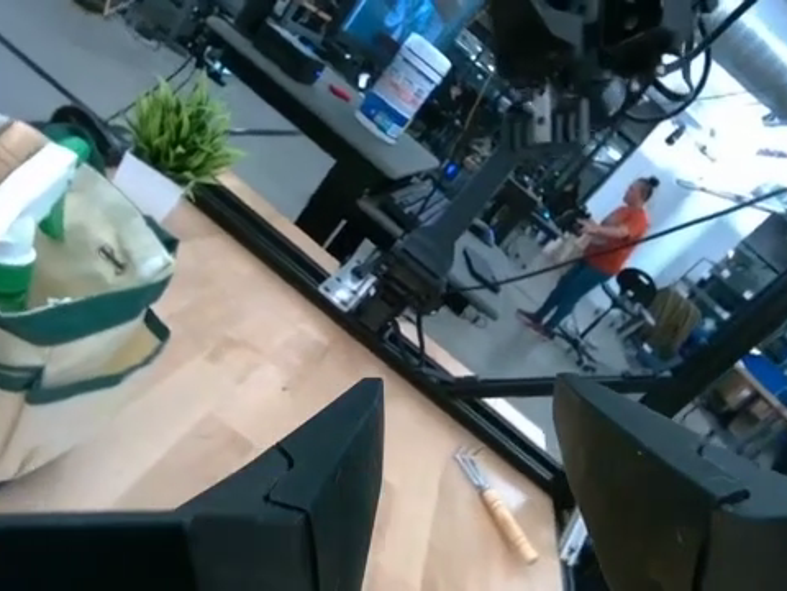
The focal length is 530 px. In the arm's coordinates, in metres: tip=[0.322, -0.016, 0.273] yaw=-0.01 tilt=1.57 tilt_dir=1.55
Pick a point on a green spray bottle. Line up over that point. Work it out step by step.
Green spray bottle: pixel (0, 230)
Where the gripper would land: below the image
Offset right in the image ≈ -0.159 m
Offset up in the image ≈ 0.145 m
Image right, in the arm's axes = (cos(yaw), sin(yaw)) = (cos(-0.01), sin(-0.01)) = (1.000, -0.010)
Image up, in the arm's axes = (-sin(yaw), cos(yaw)) = (0.010, 1.000)
Move = offset right * image right + offset up * image up = -0.159 * (1.000, -0.010) + 0.145 * (0.010, 1.000) = (-0.158, 0.147) m
New position = tip + move = (0.322, -0.016) + (-0.158, 0.147) = (0.164, 0.131) m
Length of the move = sqrt((-0.158)^2 + 0.147^2) = 0.216 m
Already lined up (within 0.02 m)? 0.216 >= 0.02, so no
